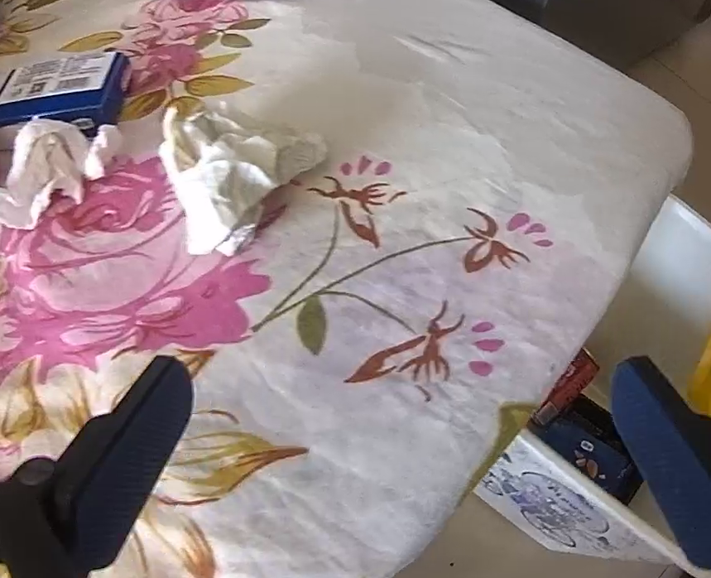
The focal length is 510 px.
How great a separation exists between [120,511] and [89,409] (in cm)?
13.8

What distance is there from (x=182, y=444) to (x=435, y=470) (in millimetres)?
99

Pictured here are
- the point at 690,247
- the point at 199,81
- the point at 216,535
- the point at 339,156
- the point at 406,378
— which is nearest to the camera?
the point at 216,535

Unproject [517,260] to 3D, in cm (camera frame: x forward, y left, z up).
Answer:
(23.4, -7.7, 1.3)

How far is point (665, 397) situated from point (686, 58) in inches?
43.46

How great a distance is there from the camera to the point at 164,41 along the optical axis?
1.027 feet

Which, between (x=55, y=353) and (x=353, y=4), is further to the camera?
(x=353, y=4)

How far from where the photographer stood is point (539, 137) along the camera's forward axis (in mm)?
276

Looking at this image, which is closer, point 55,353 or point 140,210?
point 55,353

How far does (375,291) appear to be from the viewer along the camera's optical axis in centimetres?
22.4

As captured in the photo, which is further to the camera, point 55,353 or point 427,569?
point 427,569

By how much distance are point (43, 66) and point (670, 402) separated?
1.184ft

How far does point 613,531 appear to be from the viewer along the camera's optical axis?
0.850 ft

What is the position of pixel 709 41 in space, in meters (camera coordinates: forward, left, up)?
(0.883, -0.838, 0.563)

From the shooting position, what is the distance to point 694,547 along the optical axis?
0.216 feet

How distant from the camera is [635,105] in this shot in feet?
0.976

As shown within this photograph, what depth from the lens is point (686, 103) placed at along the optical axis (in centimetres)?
75.7

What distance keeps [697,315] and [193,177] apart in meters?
0.392

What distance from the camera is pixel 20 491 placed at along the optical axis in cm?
6.7

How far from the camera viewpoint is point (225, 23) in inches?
12.75

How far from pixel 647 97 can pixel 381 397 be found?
286mm

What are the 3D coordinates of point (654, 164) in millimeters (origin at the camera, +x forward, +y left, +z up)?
(270, -185, 73)

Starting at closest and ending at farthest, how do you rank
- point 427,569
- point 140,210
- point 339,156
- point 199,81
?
point 140,210 < point 339,156 < point 199,81 < point 427,569
